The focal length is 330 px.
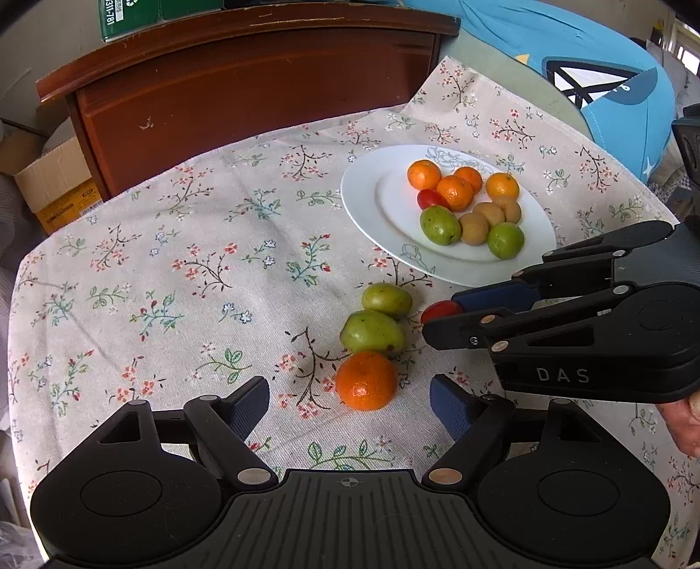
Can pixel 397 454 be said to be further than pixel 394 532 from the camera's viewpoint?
Yes

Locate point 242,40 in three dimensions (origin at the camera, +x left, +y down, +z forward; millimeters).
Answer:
(105, -253, 226)

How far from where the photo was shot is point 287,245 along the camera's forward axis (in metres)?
0.245

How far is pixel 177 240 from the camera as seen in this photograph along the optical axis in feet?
0.798

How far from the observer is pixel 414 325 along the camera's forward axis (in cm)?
21.0

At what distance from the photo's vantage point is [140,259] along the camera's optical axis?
22.9 cm

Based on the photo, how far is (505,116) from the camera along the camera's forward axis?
12.58 inches

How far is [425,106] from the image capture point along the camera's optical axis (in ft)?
1.273

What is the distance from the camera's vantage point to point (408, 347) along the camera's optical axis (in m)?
0.199

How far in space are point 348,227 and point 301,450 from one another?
174 millimetres

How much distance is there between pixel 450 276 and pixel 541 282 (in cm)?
7.0

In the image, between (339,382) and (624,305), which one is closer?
(624,305)

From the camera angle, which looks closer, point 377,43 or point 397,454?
point 397,454

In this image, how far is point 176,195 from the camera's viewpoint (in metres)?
0.275

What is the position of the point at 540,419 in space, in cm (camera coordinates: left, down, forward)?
(-5.6, 3.4, 8.0)

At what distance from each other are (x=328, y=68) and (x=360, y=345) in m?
0.318

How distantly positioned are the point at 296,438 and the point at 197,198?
9.28 inches

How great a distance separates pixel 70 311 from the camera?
0.192m

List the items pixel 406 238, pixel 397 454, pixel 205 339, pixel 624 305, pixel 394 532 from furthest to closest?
pixel 406 238 → pixel 205 339 → pixel 397 454 → pixel 624 305 → pixel 394 532

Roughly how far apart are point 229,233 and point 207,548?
0.241 meters

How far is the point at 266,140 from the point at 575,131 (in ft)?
1.138

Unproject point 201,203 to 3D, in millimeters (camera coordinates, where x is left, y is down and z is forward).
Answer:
(137, -90, 267)

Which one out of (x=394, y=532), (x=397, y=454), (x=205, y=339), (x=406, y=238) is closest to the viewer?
(x=394, y=532)
